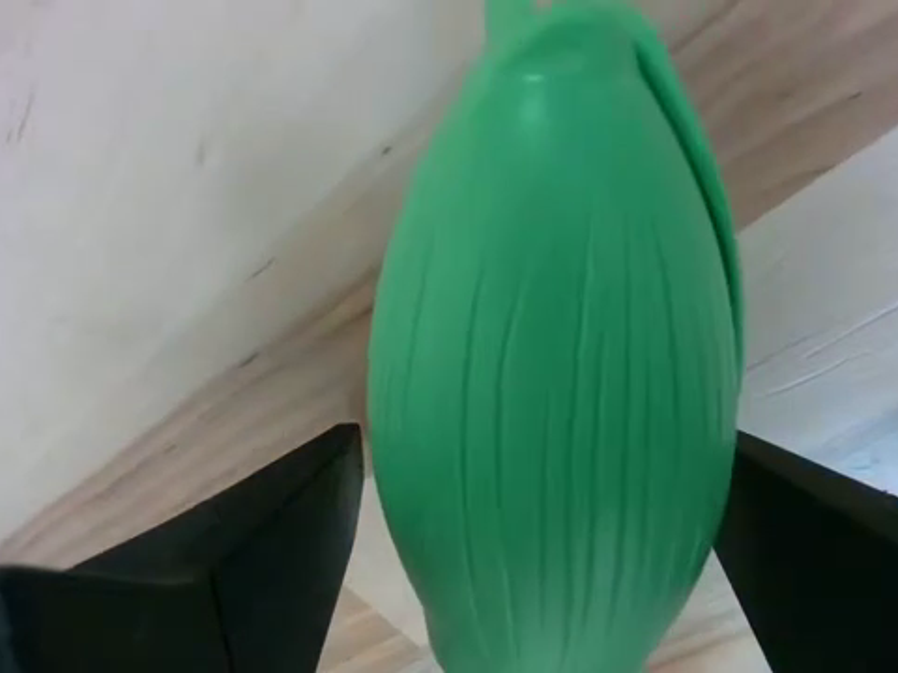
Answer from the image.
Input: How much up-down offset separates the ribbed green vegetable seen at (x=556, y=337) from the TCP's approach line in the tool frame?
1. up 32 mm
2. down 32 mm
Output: 1.
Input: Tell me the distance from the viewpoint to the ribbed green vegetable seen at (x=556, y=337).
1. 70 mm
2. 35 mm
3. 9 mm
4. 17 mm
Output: 1.
